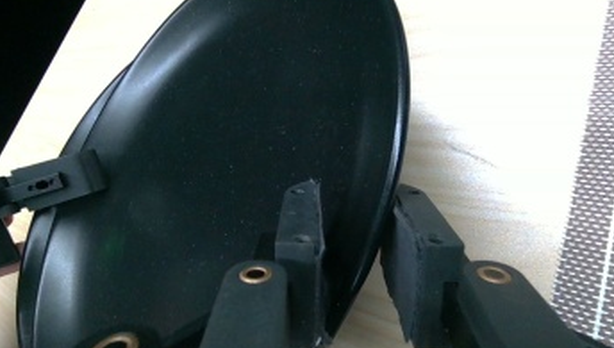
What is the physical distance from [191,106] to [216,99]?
0.018 metres

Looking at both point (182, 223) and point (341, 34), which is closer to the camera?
point (341, 34)

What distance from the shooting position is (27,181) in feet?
0.681

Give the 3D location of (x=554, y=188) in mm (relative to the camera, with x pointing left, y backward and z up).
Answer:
(-88, -135, -5)

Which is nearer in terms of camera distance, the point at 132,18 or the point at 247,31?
the point at 247,31

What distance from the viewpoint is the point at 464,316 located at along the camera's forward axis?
65mm

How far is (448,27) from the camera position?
0.185 m

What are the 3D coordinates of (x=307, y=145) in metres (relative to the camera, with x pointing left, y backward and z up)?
(0.000, -0.150, 0.011)

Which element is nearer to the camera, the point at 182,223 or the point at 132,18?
the point at 182,223

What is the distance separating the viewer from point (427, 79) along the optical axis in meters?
0.180

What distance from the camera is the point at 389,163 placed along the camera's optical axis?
0.289ft

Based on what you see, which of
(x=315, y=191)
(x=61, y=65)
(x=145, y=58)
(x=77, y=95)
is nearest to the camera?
(x=315, y=191)

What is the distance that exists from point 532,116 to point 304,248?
0.122m

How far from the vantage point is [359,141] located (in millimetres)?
110

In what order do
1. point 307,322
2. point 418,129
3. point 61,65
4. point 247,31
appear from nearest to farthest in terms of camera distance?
point 307,322 < point 418,129 < point 247,31 < point 61,65

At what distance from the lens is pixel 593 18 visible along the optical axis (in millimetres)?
151

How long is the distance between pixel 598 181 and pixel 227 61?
0.167 m

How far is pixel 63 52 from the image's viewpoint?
0.431 metres

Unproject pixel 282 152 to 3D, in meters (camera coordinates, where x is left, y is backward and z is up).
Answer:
(0.010, -0.165, 0.009)

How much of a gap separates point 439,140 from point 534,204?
0.046 metres

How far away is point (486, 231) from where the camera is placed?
14.2 cm

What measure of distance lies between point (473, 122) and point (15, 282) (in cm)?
34.3

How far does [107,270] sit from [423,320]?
0.183 meters
